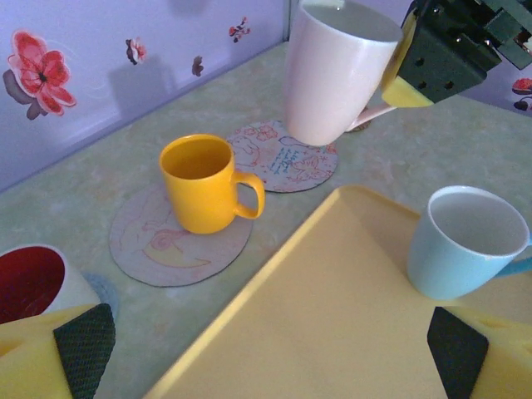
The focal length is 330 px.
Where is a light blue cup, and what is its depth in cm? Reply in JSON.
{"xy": [470, 234], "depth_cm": 33.0}
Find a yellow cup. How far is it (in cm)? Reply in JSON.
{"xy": [196, 162], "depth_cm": 40.0}
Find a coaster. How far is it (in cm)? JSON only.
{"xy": [288, 165], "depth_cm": 49.3}
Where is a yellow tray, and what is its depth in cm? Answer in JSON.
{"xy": [329, 322], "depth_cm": 32.9}
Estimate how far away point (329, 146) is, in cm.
52.4
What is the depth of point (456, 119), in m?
0.582
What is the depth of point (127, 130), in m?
0.562
